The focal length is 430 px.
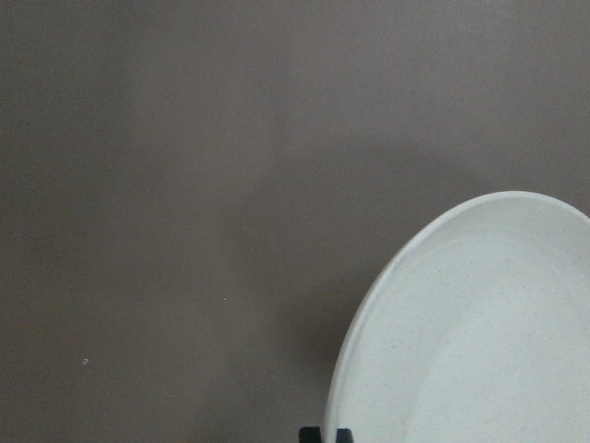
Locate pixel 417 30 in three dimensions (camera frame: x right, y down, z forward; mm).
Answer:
(77, -122, 270)

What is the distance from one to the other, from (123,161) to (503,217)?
20.8cm

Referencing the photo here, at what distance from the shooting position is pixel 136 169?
253 millimetres

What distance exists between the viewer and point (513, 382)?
0.677 feet

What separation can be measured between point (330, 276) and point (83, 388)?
0.517ft

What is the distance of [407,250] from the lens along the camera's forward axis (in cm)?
19.6

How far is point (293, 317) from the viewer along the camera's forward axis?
0.257 metres

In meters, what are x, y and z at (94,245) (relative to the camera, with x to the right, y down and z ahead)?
(-0.117, 0.013, 0.250)

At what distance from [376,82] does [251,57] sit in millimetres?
79

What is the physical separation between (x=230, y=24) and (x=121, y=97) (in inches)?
3.11

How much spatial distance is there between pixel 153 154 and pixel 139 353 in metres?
0.117

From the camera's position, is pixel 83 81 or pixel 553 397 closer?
pixel 553 397

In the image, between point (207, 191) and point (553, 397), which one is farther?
point (207, 191)

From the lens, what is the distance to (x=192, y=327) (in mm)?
253

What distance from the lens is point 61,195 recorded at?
0.818 feet

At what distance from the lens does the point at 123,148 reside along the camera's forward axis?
25.3cm

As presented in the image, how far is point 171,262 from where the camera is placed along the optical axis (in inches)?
9.98

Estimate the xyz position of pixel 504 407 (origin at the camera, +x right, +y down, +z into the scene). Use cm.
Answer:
(10.0, 8.8, 20.5)

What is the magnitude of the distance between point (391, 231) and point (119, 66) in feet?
0.626

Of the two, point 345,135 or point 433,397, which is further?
point 345,135

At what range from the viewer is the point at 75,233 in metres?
0.249
